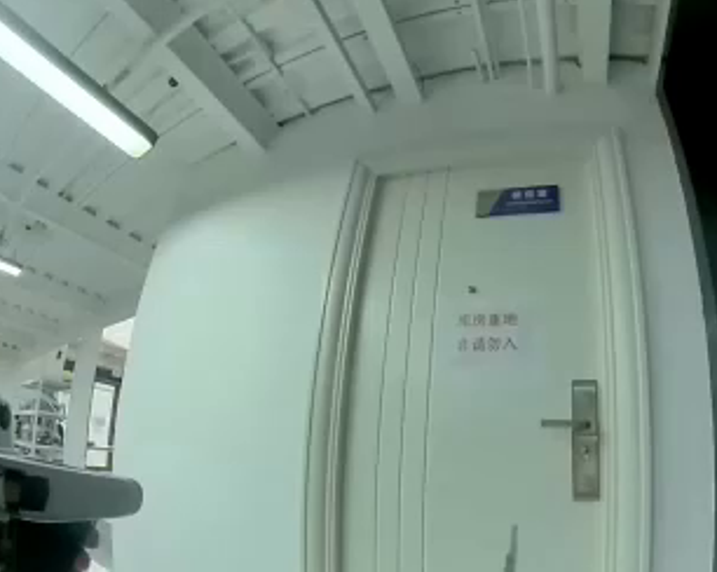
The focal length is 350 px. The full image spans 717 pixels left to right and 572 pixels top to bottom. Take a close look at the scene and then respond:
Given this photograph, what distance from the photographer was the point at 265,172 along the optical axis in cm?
205.2

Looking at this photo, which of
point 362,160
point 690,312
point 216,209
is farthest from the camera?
point 216,209

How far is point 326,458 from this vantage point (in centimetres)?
106.5

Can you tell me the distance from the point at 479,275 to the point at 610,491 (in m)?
0.74

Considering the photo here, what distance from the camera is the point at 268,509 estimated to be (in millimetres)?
1095

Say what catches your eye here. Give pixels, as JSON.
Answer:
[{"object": "thin key", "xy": [509, 561]}]

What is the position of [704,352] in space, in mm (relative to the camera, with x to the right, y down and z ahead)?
(818, 101, 582)

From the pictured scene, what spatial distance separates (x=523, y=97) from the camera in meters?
1.34

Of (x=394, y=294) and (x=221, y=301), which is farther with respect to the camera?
(x=221, y=301)

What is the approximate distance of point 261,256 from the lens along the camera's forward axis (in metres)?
1.68

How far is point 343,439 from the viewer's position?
108.7 centimetres

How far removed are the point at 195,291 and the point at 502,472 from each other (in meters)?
1.67

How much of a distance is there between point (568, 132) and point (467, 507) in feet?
4.25

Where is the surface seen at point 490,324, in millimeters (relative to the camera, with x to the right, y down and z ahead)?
(374, 100, 987)

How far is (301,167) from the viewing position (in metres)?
1.87

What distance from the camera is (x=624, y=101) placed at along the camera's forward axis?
3.587 feet

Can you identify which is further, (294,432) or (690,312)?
(294,432)

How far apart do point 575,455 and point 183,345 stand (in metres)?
1.73
